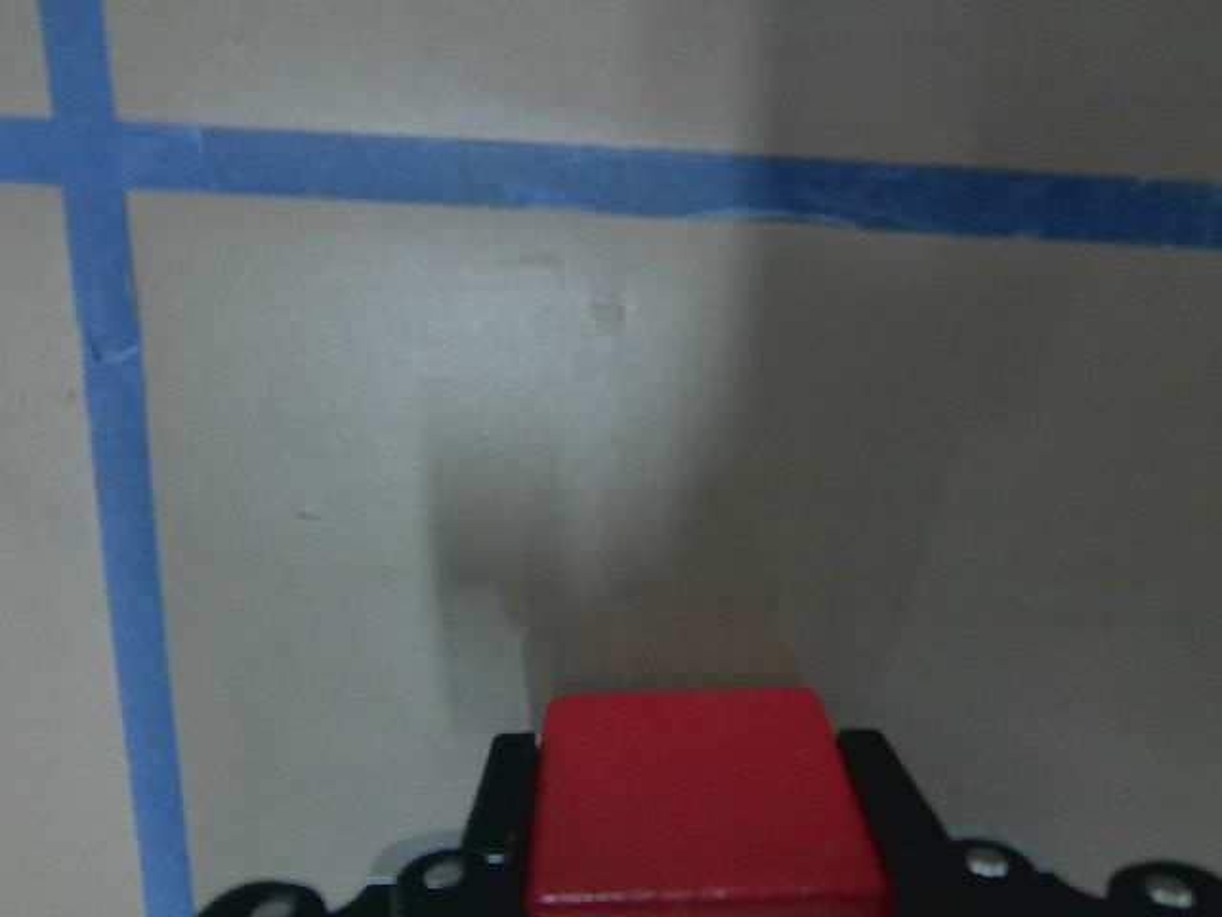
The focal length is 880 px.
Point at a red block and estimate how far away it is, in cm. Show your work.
Location: (684, 803)
Edge pixels: (537, 803), (856, 803)
Size in the image = 856 - 537 = 319 px
Real size: about 4.8 cm
Distance = focal length * real size / size in the image = 880 * 4.8 / 319 = 13.2 cm
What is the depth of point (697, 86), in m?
0.136
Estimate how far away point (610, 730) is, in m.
0.150
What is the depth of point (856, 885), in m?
0.118
